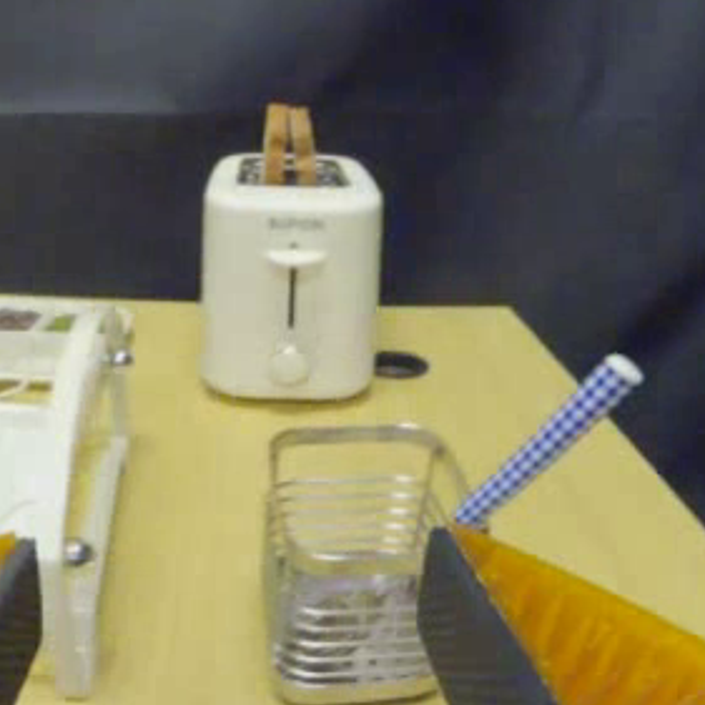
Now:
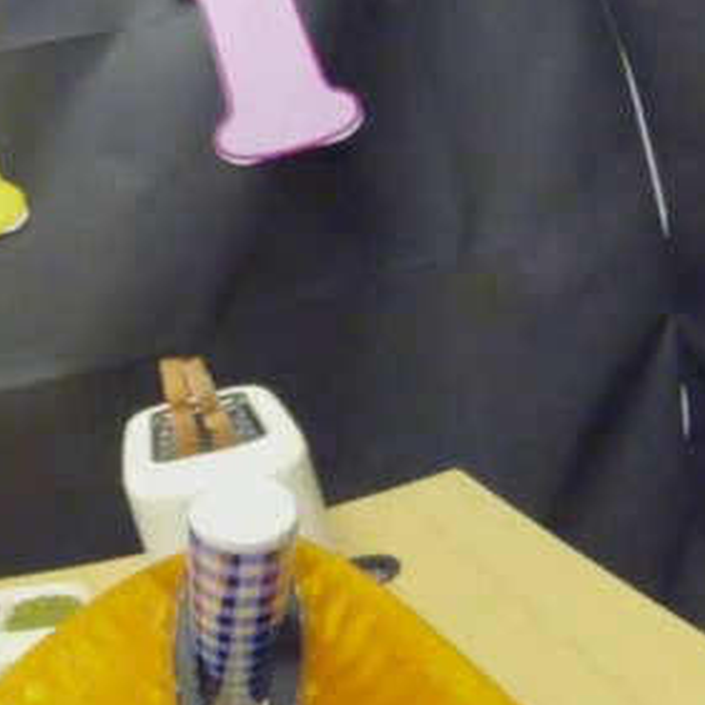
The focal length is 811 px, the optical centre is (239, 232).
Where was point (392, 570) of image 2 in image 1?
[417, 370]
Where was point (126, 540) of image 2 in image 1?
[183, 279]
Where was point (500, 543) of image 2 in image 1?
[533, 383]
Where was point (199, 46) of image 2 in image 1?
out of view
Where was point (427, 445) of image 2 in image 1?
[487, 283]
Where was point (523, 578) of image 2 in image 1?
[527, 396]
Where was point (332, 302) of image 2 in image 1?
[441, 120]
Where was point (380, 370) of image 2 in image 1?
[466, 196]
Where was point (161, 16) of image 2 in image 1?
out of view
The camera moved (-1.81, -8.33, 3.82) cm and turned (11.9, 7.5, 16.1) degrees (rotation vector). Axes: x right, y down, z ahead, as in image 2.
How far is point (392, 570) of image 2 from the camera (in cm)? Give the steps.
In image 1: (417, 370)
Lens distortion: too large to triangulate
Estimated depth ≈ 54.4 cm
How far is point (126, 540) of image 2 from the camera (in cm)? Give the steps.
In image 1: (183, 279)
Lens distortion: too large to triangulate
Estimated depth ≈ 77.9 cm
